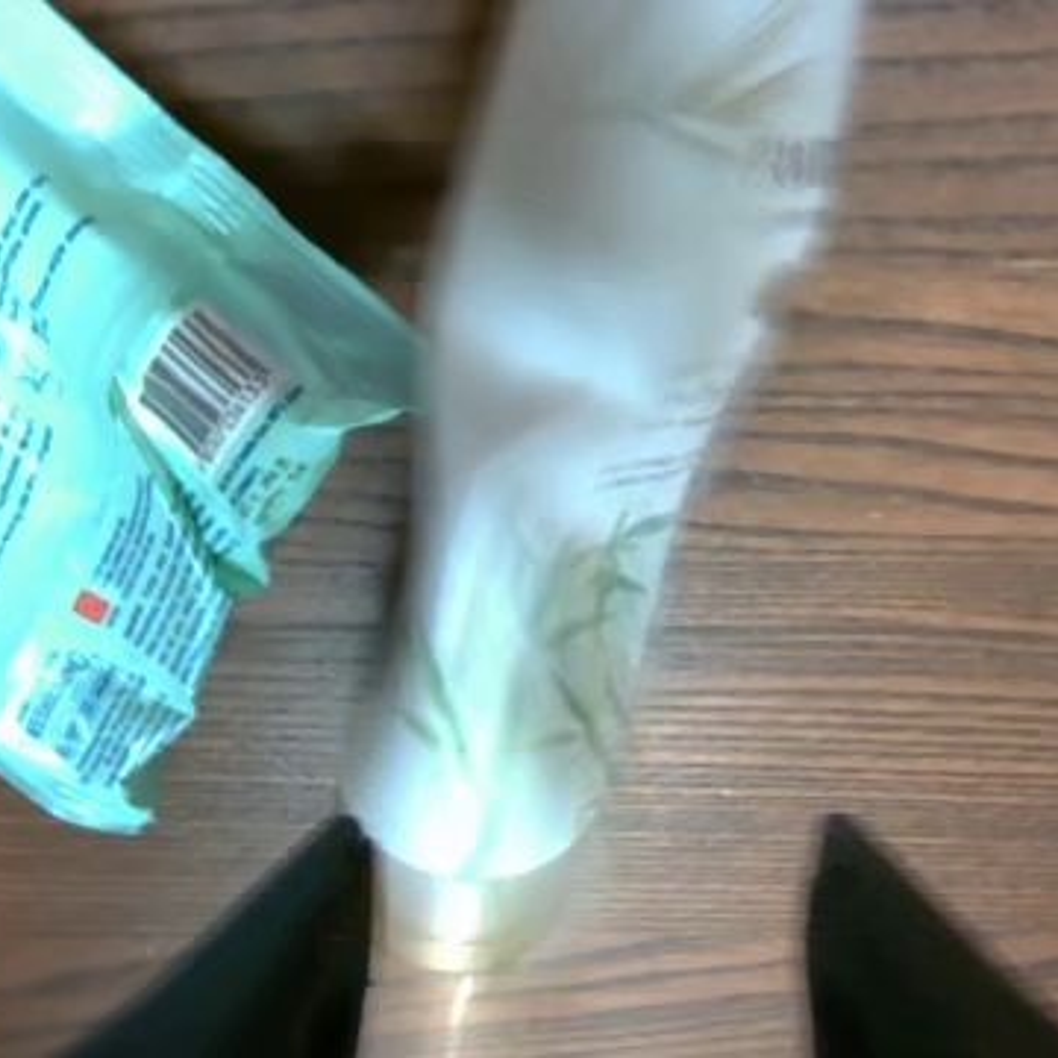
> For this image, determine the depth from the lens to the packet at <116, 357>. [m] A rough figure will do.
0.13 meters
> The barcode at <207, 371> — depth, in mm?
129 millimeters
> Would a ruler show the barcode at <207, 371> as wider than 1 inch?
no
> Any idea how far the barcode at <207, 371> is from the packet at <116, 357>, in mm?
13 millimeters
